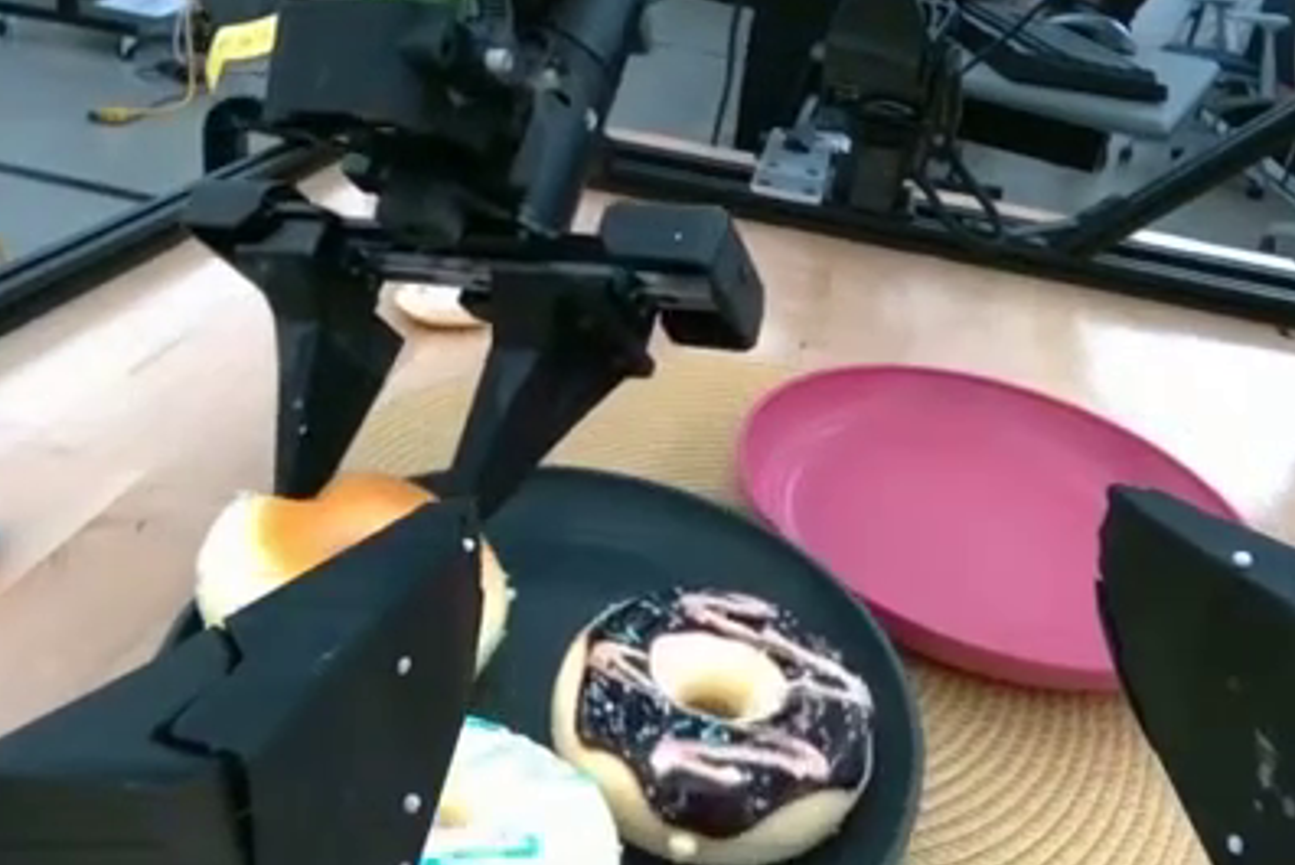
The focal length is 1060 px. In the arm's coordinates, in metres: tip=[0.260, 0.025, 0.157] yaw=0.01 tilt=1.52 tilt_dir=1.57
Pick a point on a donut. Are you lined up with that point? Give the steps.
Donut: pixel (709, 700)
Spot straight below the gripper: below the picture
Offset right in the picture ≈ 0.017 m
Offset up in the picture ≈ 0.119 m
Picture right, in the arm's axes = (cos(yaw), sin(yaw)) = (cos(0.01), sin(0.01)) = (1.000, 0.010)
Picture up, in the arm's axes = (-sin(yaw), cos(yaw)) = (-0.010, 1.000)
Move = offset right × picture right + offset up × picture up = 0.017 × (1.000, 0.010) + 0.119 × (-0.010, 1.000) = (0.016, 0.119) m
New position = tip + move = (0.260, 0.025) + (0.016, 0.119) = (0.276, 0.144) m
Distance to move = √(0.016² + 0.119²) = 0.120 m
Lined up (within 0.02 m)? 0.120 ≥ 0.02, so no
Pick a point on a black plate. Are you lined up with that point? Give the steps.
Black plate: pixel (605, 536)
Spot straight below the gripper: below the picture
Offset right in the picture ≈ -0.015 m
Offset up in the picture ≈ 0.209 m
Picture right, in the arm's axes = (cos(yaw), sin(yaw)) = (cos(0.01), sin(0.01)) = (1.000, 0.010)
Picture up, in the arm's axes = (-sin(yaw), cos(yaw)) = (-0.010, 1.000)
Move = offset right × picture right + offset up × picture up = -0.015 × (1.000, 0.010) + 0.209 × (-0.010, 1.000) = (-0.017, 0.209) m
New position = tip + move = (0.260, 0.025) + (-0.017, 0.209) = (0.243, 0.234) m
Distance to move = √((-0.017)² + 0.209²) = 0.210 m
Lined up (within 0.02 m)? 0.210 ≥ 0.02, so no
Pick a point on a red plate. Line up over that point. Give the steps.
Red plate: pixel (924, 471)
Spot straight below the gripper: below the picture
Offset right in the picture ≈ 0.114 m
Offset up in the picture ≈ 0.292 m
Picture right, in the arm's axes = (cos(yaw), sin(yaw)) = (cos(0.01), sin(0.01)) = (1.000, 0.010)
Picture up, in the arm's axes = (-sin(yaw), cos(yaw)) = (-0.010, 1.000)
Move = offset right × picture right + offset up × picture up = 0.114 × (1.000, 0.010) + 0.292 × (-0.010, 1.000) = (0.111, 0.293) m
New position = tip + move = (0.260, 0.025) + (0.111, 0.293) = (0.371, 0.318) m
Distance to move = √(0.111² + 0.293²) = 0.313 m
Lined up before moving (within 0.02 m)? 0.313 ≥ 0.02, so no
